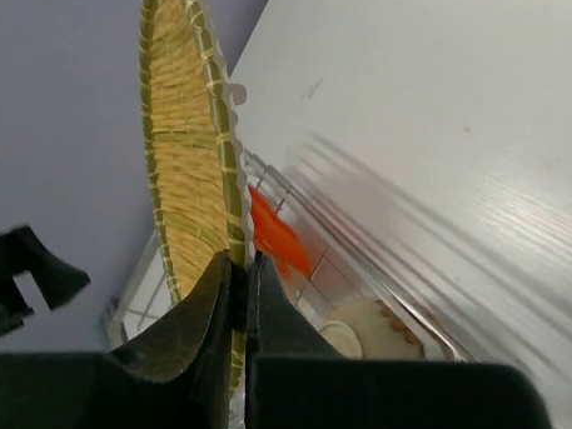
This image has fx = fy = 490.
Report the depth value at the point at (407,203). The camera is 45.7 cm from the point at (407,203).
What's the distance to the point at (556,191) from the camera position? The depth is 35.7 cm.
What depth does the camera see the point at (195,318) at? Looks like 9.3 cm.
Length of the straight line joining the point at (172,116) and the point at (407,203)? 29.4 cm
